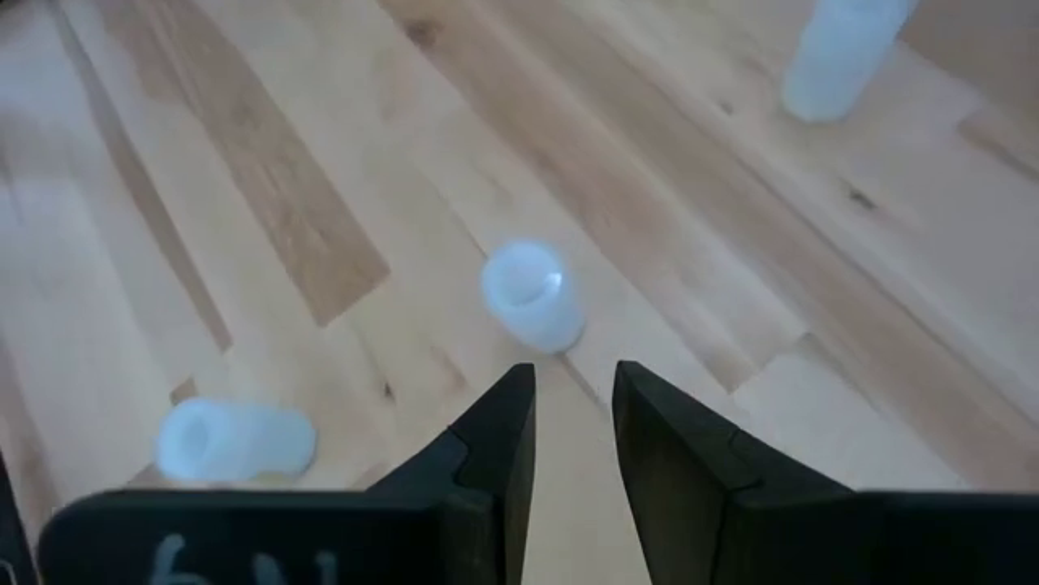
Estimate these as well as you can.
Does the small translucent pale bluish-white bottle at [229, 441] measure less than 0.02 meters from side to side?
no

